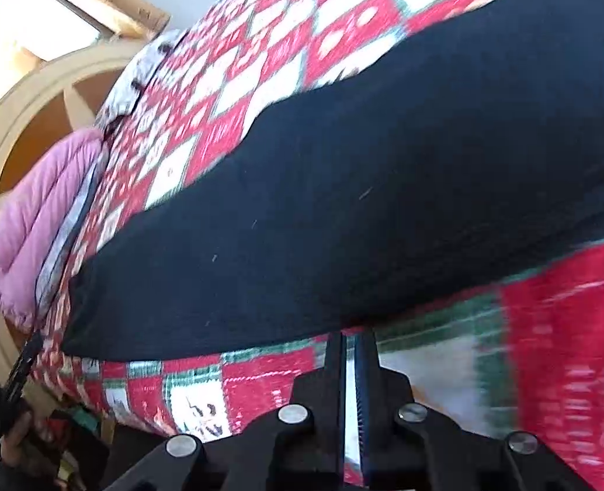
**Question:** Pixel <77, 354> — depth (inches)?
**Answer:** The depth is 16.8 in.

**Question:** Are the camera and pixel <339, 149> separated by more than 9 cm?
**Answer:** yes

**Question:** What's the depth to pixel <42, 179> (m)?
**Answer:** Maybe 0.780 m.

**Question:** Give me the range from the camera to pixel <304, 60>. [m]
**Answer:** It's 0.303 m away.

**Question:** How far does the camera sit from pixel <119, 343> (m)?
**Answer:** I'd estimate 0.338 m.

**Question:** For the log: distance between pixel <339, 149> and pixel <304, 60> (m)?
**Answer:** Close to 0.176 m.

